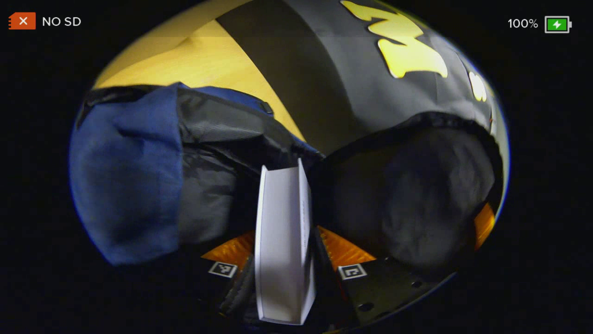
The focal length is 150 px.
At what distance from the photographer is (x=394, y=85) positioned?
26.3 cm

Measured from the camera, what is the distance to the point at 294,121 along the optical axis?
1.410ft

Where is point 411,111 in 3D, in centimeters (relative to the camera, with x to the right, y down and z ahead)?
(35.3, -20.1, 30.8)

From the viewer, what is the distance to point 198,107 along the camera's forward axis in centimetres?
8.6

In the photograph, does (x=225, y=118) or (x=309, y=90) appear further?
(x=309, y=90)

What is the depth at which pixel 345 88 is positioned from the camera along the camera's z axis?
0.306 meters

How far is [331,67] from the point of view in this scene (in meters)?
0.265

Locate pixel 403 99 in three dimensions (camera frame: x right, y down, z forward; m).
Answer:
(0.309, -0.227, 0.289)

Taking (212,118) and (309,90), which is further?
(309,90)

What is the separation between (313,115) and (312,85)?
0.107m

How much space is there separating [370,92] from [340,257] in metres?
0.404

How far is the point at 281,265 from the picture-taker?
0.081 metres

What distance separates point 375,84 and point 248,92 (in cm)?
31.2

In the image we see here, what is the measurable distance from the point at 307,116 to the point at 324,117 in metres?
0.049

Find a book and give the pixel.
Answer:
[282, 241]

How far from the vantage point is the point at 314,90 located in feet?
1.087

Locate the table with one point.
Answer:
[204,60]

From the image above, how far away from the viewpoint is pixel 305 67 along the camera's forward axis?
27.6cm

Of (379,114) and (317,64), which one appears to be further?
(379,114)
